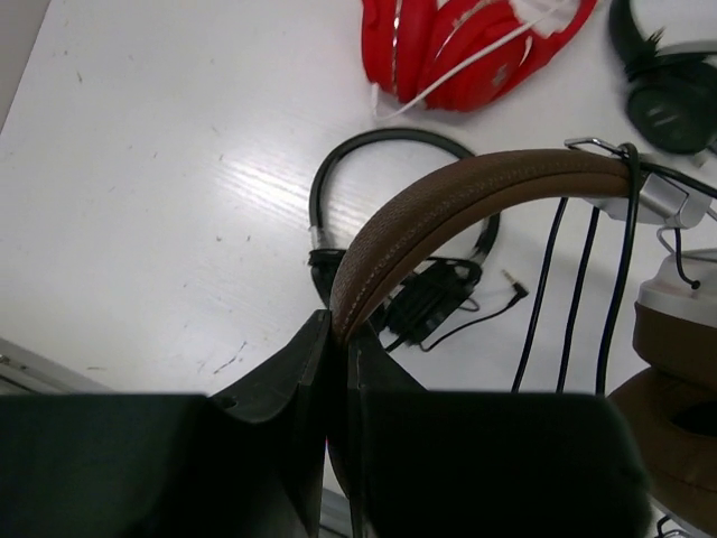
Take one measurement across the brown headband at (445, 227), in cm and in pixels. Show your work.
Actual size: about 7.8 cm
Opposite edges: (333, 287), (589, 152)
Size in pixels = sqrt((589 - 333)^2 + (287 - 152)^2) = 289 px
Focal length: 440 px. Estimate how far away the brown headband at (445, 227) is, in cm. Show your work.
Depth = focal length * actual size / size in pixels = 440 * 7.8 / 289 = 11.9 cm
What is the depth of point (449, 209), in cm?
11.1
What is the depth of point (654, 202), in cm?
12.8
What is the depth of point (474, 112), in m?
0.359
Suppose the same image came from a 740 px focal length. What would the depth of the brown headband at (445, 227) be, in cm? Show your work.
Depth = focal length * actual size / size in pixels = 740 * 7.8 / 289 = 20.0 cm
